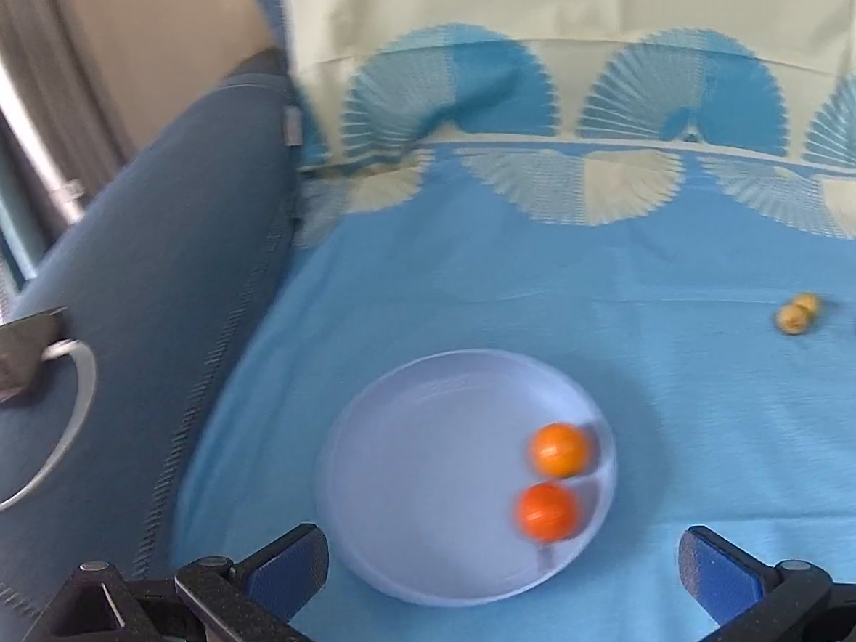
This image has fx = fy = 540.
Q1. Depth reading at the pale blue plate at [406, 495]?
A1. That's 35.6 centimetres.

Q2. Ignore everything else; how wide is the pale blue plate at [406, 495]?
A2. Best guess: 19.7 centimetres.

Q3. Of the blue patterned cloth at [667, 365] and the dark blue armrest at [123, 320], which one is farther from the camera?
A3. The blue patterned cloth.

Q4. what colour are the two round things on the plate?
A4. orange and red-orange

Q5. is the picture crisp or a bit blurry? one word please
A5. blurry

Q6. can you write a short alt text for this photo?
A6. a gripper reaches toward a plate with two small round items on it, set on a patterned cloth beside a padded armrest.

